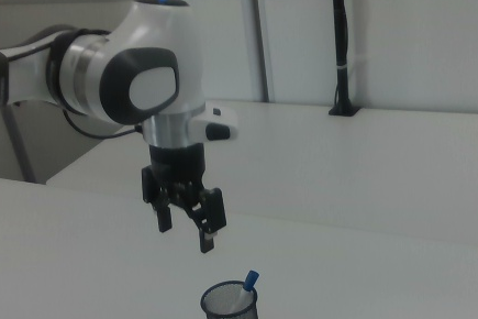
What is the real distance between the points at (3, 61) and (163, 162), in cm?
23.3
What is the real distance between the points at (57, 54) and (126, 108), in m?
0.111
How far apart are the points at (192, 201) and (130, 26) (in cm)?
25.4
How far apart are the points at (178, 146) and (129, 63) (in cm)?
16.0
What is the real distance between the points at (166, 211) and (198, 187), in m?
0.104
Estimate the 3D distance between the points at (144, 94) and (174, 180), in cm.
16.1
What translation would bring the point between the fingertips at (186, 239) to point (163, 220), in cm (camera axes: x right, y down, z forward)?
-3.6, -2.8, 1.2
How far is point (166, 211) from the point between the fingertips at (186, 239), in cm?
5.3
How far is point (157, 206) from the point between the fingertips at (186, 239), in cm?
6.5
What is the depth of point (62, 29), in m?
0.817
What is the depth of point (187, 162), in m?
0.892
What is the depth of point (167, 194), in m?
0.950
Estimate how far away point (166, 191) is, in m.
0.944
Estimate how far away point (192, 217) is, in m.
0.931
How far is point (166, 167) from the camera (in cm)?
89.4
